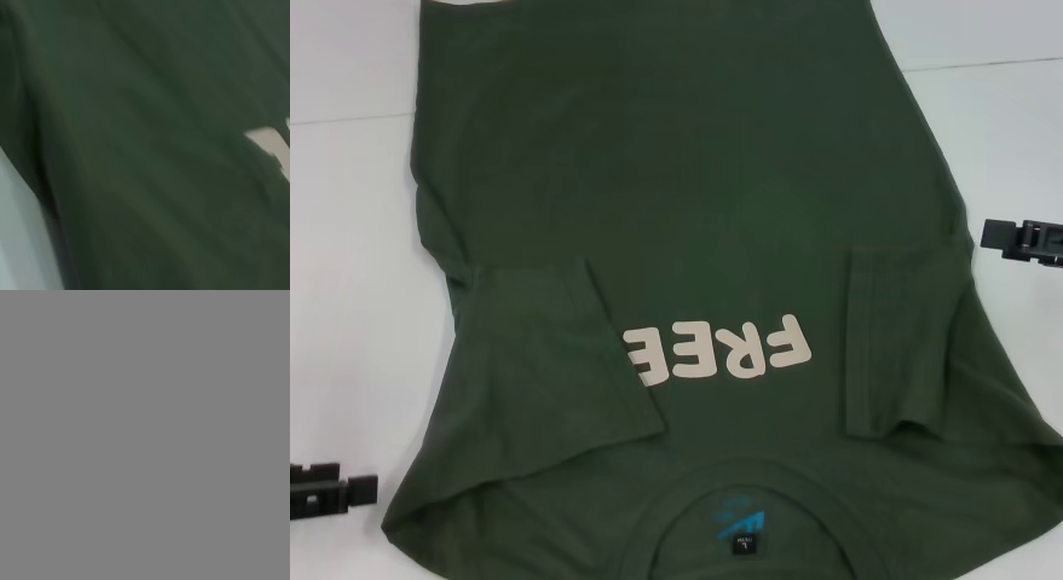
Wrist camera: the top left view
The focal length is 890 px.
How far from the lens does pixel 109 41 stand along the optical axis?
1.174 ft

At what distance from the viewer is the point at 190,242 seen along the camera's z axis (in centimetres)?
31.3

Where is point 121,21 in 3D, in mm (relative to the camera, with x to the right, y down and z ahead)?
(-10, -51, 373)

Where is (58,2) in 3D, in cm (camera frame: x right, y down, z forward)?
(-3.4, -5.6, 34.9)

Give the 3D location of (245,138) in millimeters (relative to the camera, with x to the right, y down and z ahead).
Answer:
(41, -2, 383)

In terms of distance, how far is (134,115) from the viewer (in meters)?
0.339

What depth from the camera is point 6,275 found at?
0.250 metres

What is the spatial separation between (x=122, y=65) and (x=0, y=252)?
0.123m

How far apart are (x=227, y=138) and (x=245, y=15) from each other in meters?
0.104

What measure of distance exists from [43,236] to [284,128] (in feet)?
0.571

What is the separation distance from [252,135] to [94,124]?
10.3 cm

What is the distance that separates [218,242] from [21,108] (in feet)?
0.295

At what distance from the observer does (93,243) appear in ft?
0.861

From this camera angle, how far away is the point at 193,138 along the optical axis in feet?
1.169

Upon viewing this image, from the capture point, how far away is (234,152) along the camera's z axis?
1.216 feet

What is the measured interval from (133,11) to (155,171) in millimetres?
92

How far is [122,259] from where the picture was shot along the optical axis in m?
0.263

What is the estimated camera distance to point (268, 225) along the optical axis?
0.353 m
